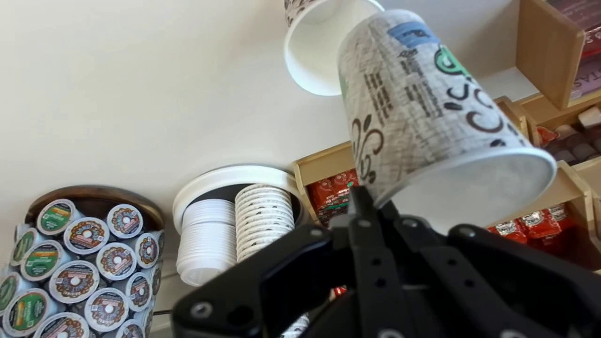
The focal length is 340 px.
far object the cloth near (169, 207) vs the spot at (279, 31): Not in frame.
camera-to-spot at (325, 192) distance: 50.7 cm.
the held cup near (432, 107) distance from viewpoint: 14.5 cm.
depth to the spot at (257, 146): 50.0 cm.
